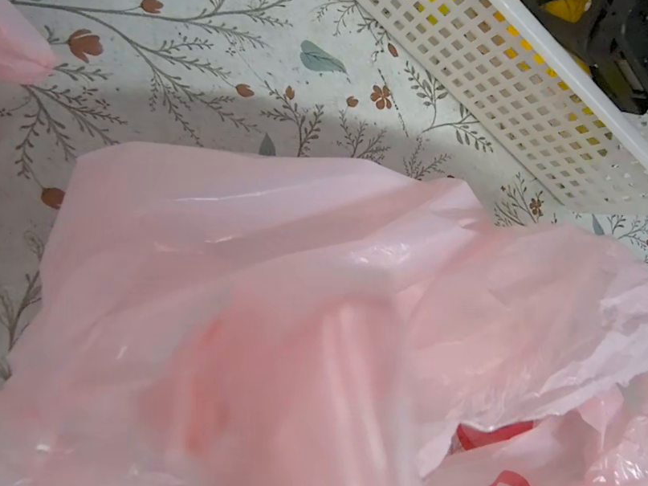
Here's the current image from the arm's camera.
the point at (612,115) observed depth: 26.6 centimetres.
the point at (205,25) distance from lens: 29.6 centimetres.
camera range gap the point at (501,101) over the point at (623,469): 7.0 centimetres.
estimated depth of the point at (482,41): 28.9 centimetres.
